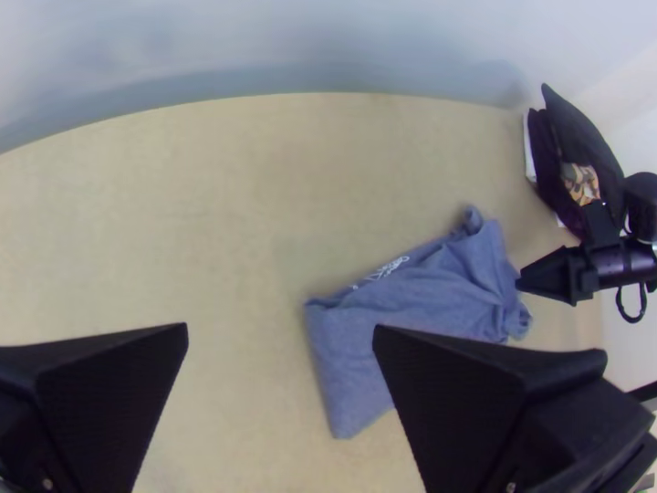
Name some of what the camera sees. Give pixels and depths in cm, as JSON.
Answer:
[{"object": "tabletop", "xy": [209, 202], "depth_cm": 31.0}]

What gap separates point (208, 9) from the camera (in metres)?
0.304

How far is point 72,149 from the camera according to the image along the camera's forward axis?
0.861 ft

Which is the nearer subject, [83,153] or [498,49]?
[83,153]

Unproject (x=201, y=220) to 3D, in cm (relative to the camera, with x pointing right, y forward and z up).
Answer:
(-13.0, 30.4, 2.7)

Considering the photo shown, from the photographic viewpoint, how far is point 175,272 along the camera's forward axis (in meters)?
0.285

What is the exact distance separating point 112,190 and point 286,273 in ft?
0.693

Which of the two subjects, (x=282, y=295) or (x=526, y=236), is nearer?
(x=282, y=295)

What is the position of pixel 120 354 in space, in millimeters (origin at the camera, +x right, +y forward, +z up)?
(-47, 58, -25)

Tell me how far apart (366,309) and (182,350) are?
0.241 m

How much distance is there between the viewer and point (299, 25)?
38.5cm

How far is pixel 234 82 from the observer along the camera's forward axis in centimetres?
46.9

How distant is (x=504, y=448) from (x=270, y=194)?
320mm

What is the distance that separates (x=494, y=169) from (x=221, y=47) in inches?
19.01

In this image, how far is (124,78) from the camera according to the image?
35.5cm

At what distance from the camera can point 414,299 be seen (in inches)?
13.47

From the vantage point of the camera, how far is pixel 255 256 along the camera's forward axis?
317 mm

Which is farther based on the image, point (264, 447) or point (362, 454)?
point (362, 454)
